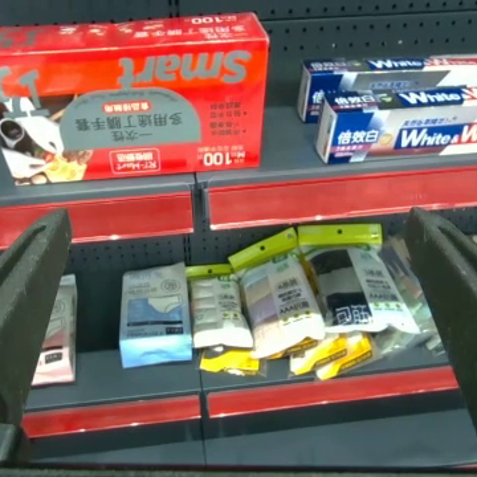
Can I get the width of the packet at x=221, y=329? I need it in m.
Approximately 0.091 metres.

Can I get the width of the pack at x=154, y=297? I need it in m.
Approximately 0.121 metres.

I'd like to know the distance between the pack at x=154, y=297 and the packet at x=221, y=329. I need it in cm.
Around 13.8 centimetres, point to point.

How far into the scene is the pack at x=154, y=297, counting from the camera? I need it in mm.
798 millimetres.

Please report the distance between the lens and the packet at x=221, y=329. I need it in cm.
77.1 centimetres, roughly.

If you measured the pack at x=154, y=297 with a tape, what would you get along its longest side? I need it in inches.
I'd guess 7.1 inches.

